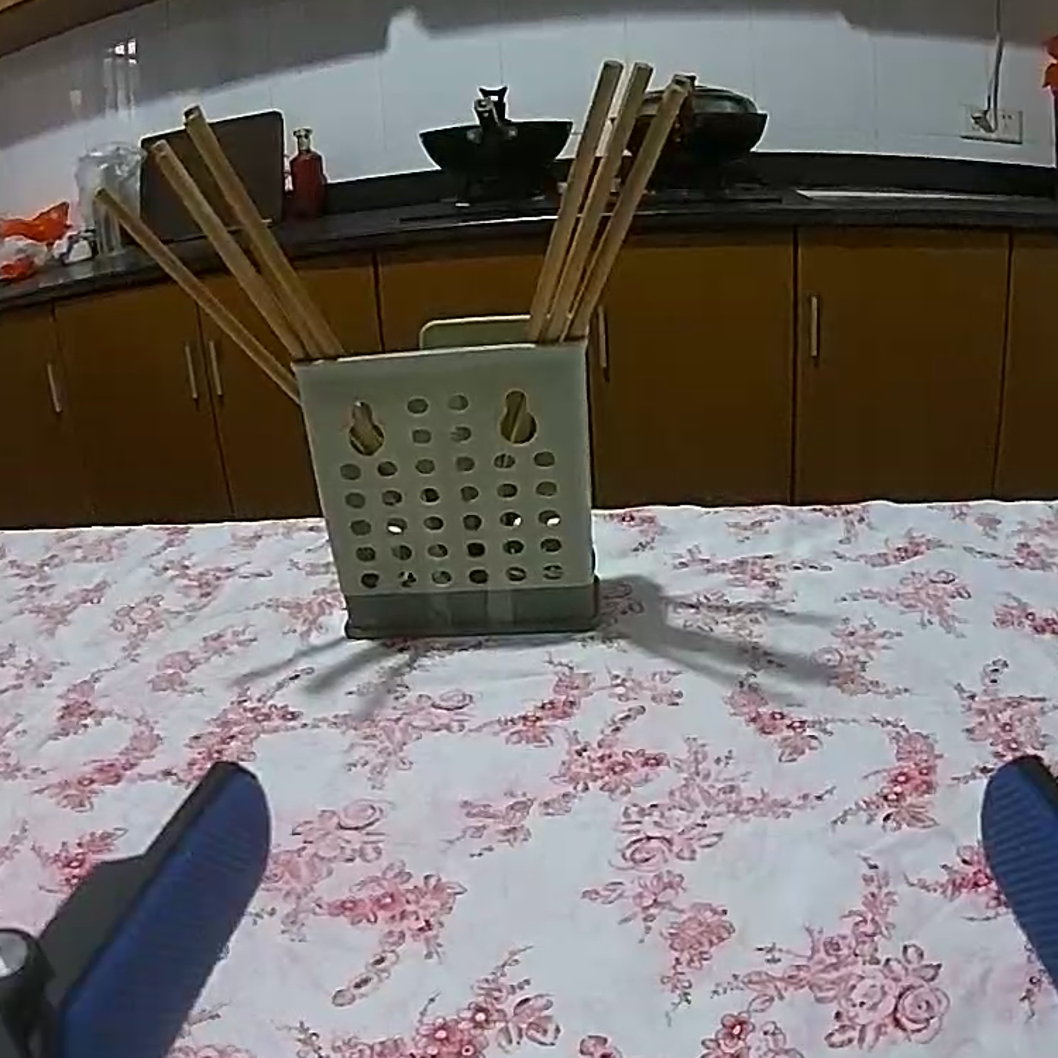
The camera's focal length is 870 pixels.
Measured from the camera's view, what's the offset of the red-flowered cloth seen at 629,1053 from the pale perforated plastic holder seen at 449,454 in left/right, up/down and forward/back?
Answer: 3.2 inches right / 7.0 inches down / 7.0 inches back
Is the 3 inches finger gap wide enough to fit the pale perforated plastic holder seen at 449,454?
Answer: no
